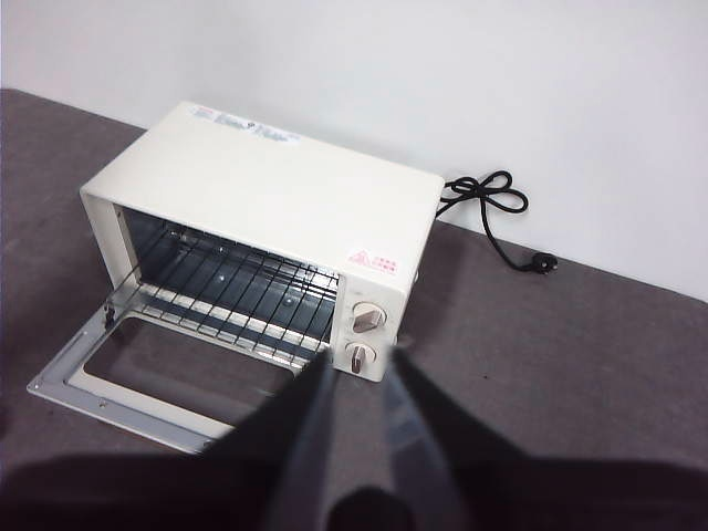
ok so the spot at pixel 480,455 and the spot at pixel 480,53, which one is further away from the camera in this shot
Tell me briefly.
The spot at pixel 480,53, I'd say.
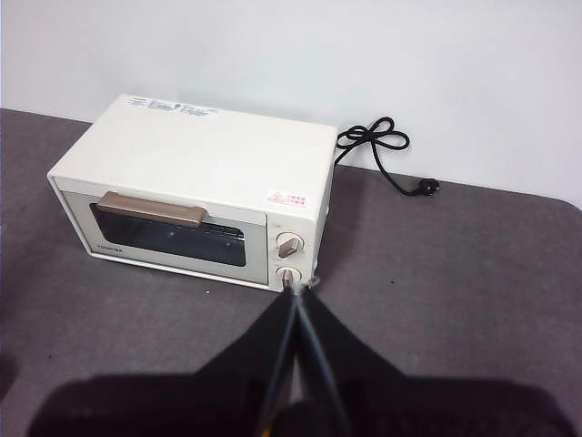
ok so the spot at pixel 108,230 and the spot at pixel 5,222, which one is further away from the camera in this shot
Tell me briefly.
The spot at pixel 5,222, I'd say.
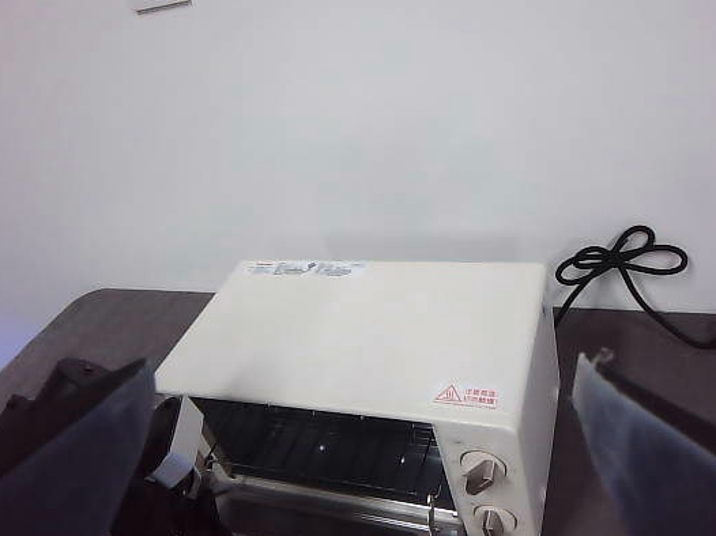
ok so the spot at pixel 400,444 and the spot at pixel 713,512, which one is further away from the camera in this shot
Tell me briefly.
The spot at pixel 400,444, I'd say.
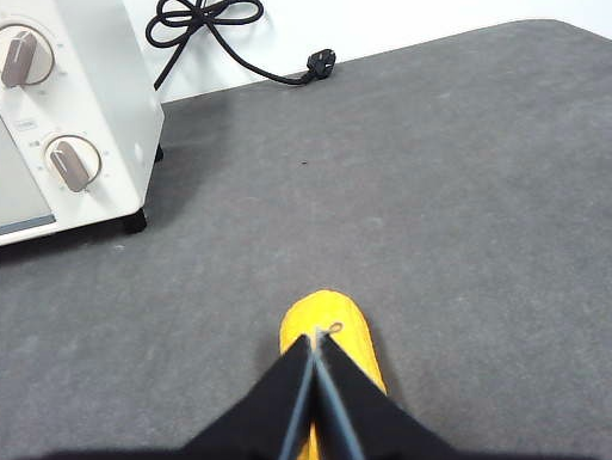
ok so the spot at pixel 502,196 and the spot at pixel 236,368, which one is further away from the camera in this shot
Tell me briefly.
The spot at pixel 502,196, I'd say.
